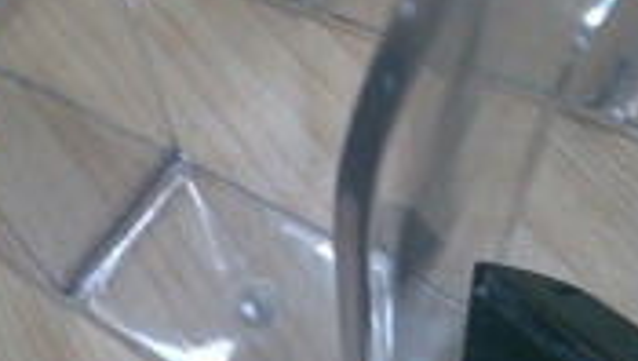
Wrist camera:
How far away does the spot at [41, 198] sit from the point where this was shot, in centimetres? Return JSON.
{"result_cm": 19.7}
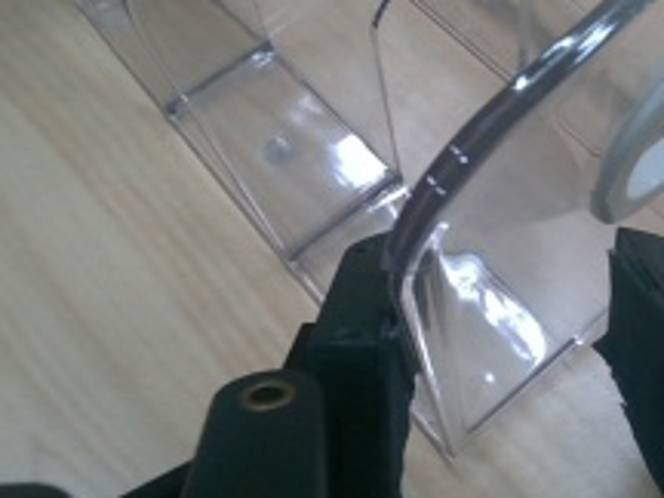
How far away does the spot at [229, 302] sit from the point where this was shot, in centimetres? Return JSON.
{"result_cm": 22.0}
